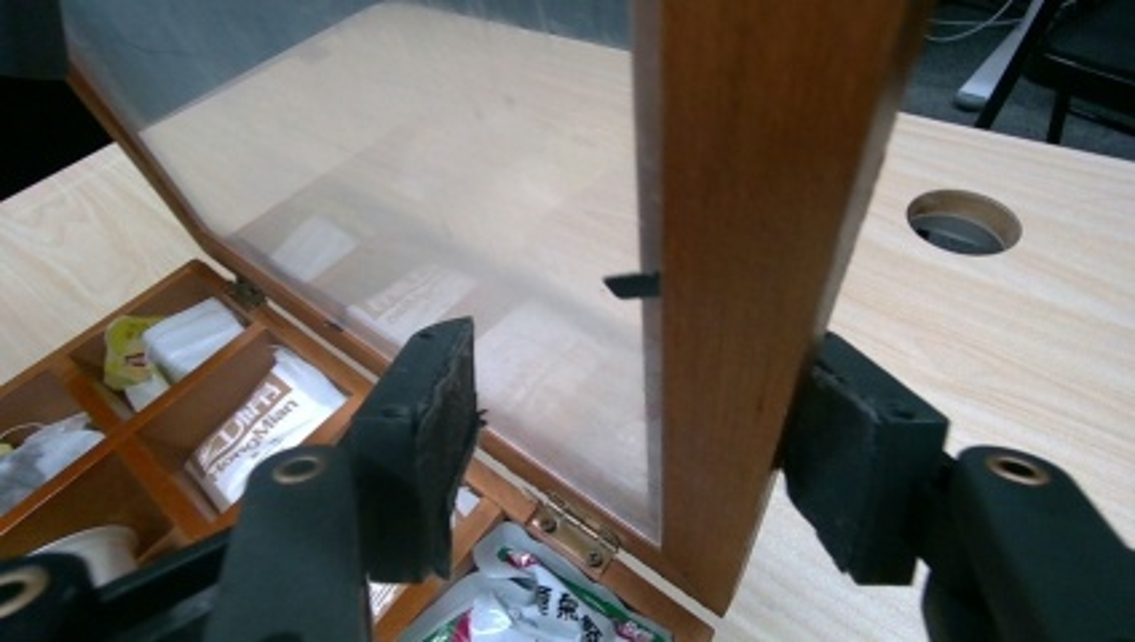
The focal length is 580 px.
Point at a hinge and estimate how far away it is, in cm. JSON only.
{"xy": [584, 541], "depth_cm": 15.5}
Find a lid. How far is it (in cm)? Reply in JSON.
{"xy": [389, 148], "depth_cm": 8.7}
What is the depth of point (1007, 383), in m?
0.227
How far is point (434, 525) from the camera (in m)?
0.072
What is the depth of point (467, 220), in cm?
8.5
